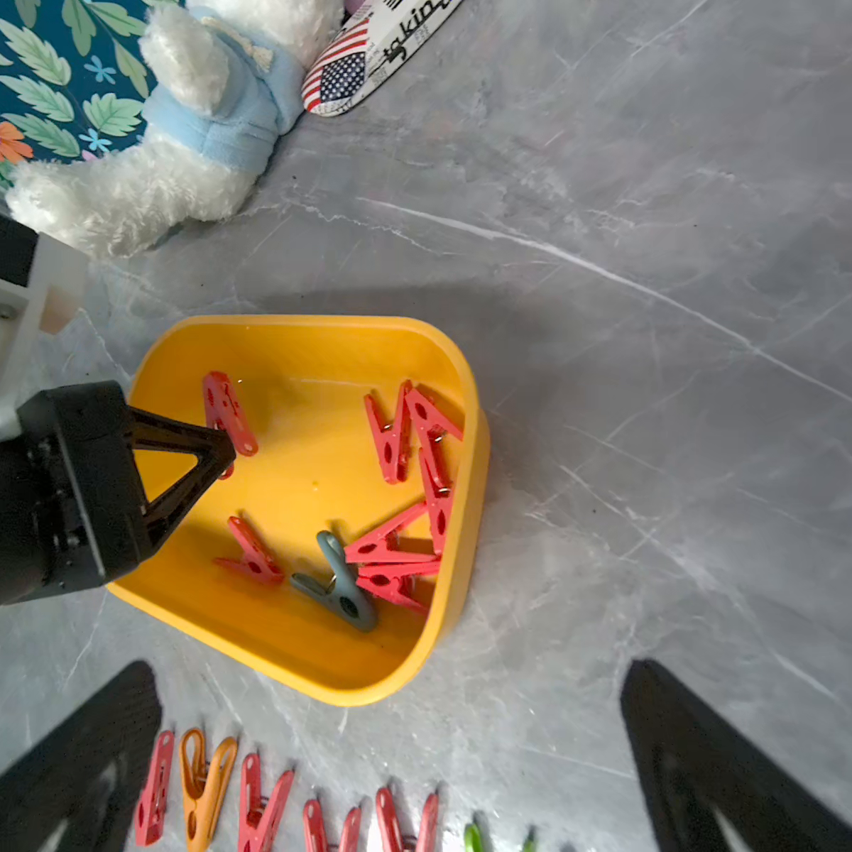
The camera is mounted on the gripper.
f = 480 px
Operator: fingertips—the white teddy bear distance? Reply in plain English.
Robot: It measures 37 centimeters.
